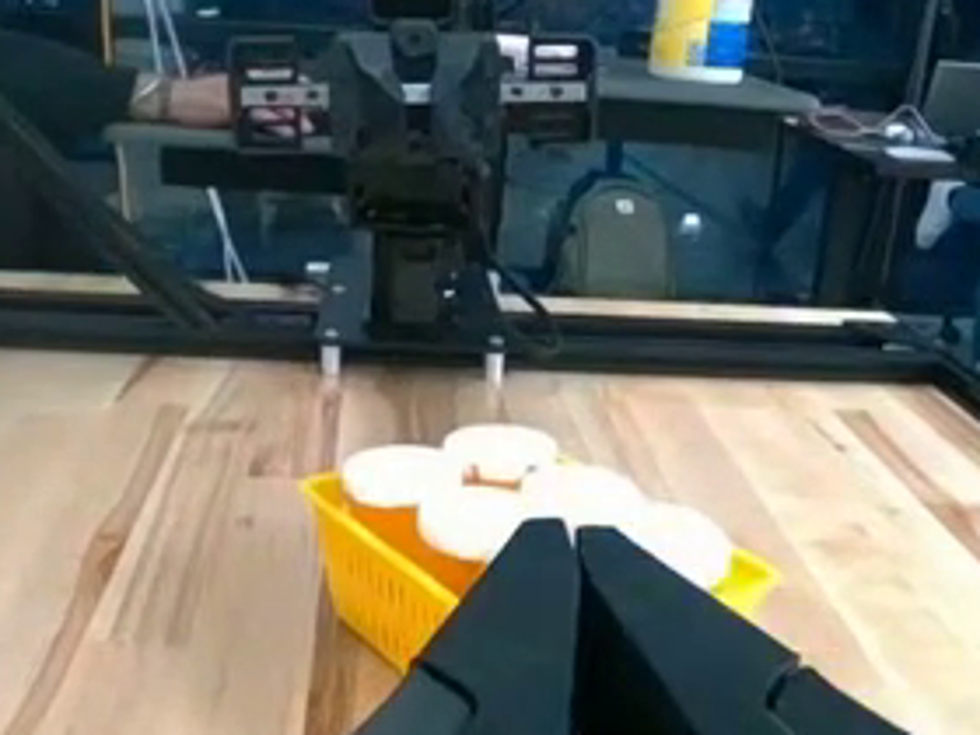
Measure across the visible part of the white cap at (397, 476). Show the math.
Real span ~ 4.5 cm
Edges: (341, 476), (460, 476)
Apparent span = 460 - 341 = 119 px
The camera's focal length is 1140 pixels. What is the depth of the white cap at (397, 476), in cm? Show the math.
Depth = focal length * real span / apparent span = 1140 * 4.5 / 119 = 43.1 cm
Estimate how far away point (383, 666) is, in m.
0.43
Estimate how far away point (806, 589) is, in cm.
50.5
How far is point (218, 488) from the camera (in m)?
0.56
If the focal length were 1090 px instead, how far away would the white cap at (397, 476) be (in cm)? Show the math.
Depth = focal length * real span / apparent span = 1090 * 4.5 / 119 = 41.2 cm
